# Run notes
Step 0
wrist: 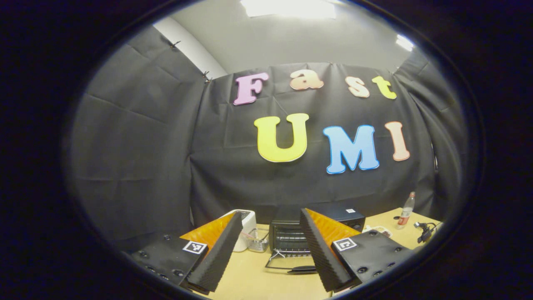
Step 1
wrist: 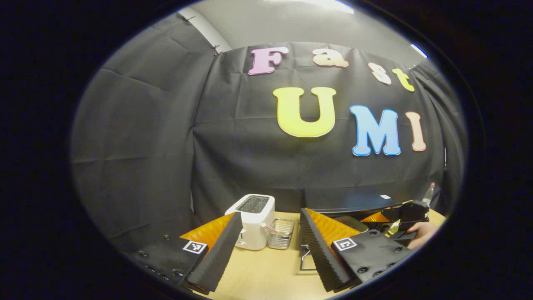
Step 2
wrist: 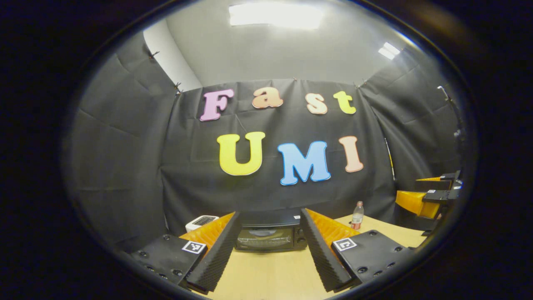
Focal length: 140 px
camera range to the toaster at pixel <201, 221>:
57.3 centimeters
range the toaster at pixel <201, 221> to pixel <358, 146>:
126.5 centimeters
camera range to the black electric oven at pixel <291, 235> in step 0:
46.5 centimeters
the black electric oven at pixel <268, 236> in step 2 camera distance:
48.9 centimeters
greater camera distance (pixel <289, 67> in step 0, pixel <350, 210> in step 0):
Pixel <289, 67> in step 0
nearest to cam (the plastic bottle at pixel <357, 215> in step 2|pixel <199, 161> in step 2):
The plastic bottle at pixel <357, 215> in step 2
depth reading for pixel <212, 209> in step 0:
83.8 centimeters
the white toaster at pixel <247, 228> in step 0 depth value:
47.8 centimeters
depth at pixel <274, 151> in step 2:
94.2 centimeters
